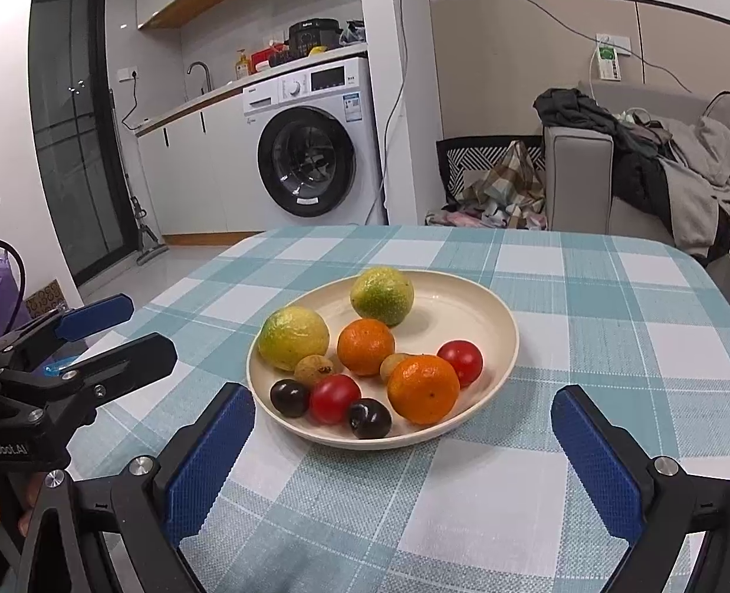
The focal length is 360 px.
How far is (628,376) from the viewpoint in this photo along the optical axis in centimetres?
20.0

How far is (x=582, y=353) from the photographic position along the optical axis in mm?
233

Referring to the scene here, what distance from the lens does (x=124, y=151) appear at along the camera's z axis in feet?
6.080

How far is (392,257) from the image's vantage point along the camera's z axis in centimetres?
43.7

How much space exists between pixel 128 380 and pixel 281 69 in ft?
5.097

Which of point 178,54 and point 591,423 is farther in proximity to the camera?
point 178,54

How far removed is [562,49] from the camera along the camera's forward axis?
115.9cm

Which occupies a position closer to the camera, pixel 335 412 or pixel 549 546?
pixel 549 546

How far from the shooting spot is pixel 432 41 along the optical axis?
1383 mm

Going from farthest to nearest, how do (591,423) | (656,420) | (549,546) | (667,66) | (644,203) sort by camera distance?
(667,66) > (644,203) > (656,420) > (549,546) > (591,423)

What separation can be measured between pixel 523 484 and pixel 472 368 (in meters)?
0.079

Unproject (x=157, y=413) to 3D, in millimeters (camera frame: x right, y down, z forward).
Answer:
(-173, 95, 251)

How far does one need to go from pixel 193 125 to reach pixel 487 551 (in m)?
2.104

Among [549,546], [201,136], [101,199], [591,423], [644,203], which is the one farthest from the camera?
[101,199]

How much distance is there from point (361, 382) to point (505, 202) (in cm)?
145.3

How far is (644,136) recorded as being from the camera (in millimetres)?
808

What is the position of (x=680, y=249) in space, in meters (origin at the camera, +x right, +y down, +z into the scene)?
(0.894, -0.134, 0.737)

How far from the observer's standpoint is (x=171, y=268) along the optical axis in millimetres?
1896

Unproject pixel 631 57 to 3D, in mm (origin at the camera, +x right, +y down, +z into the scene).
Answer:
(1154, -1078, 1011)

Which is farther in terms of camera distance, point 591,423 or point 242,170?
point 242,170

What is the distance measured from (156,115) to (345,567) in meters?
2.697

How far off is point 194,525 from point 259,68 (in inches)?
75.33

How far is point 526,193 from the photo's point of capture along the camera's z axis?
1.490 meters
